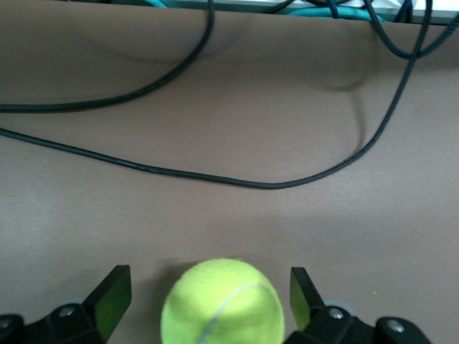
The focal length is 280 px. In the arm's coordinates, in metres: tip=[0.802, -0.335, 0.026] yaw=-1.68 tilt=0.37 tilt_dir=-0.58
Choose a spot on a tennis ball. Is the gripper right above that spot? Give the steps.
Tennis ball: pixel (223, 303)
Spot straight below the gripper: (213, 274)
Error right in the picture ~ 0.002 m
Error up in the picture ~ -0.012 m
Picture right, in the arm's axes = (cos(yaw), sin(yaw)) = (cos(-1.68), sin(-1.68)) = (-0.109, -0.994)
Picture up, in the arm's axes = (-sin(yaw), cos(yaw)) = (0.994, -0.109)
Move = error right * picture right + error up * picture up = 0.002 * (-0.109, -0.994) + (-0.012) * (0.994, -0.109) = (-0.012, -0.001) m
Target = tip + move = (0.802, -0.335) + (-0.012, -0.001) = (0.790, -0.336) m
Length of the move = sqrt((-0.012)**2 + (-0.001)**2) = 0.012 m
Lined up (within 0.02 m)? 0.012 < 0.02, so yes
